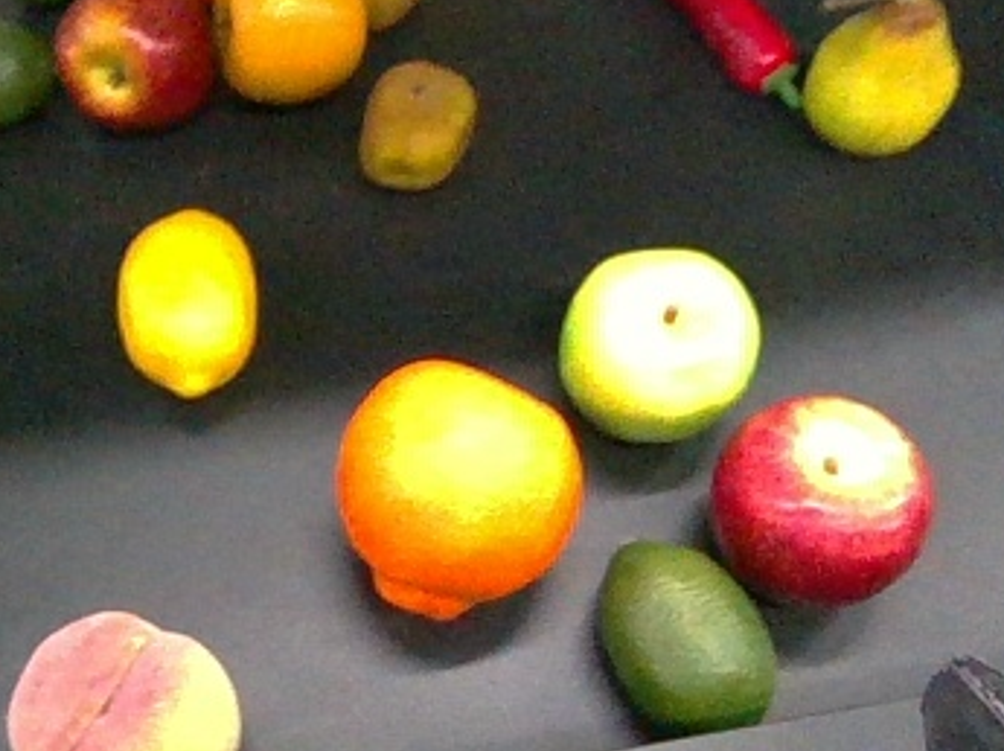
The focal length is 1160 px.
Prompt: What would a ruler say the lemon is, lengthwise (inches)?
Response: 3.5

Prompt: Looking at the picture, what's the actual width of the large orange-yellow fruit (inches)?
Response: 3.8

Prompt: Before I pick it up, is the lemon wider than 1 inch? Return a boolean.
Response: true

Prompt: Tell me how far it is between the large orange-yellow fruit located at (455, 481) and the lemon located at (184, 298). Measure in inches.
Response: 6.3

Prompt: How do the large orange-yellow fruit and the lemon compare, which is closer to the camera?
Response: large orange-yellow fruit

